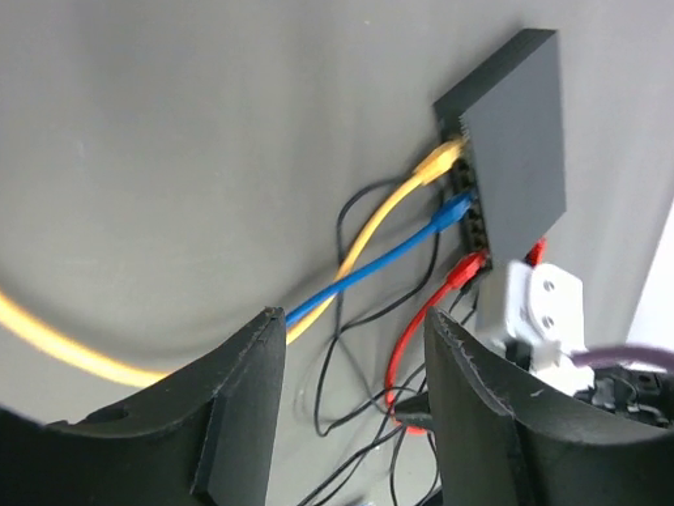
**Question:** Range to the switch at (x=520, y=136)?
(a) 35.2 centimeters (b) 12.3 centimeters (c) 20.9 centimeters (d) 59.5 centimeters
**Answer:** a

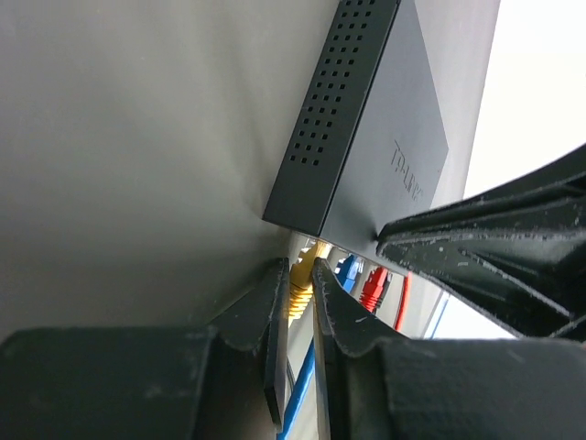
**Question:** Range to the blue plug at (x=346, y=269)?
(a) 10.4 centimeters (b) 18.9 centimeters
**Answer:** b

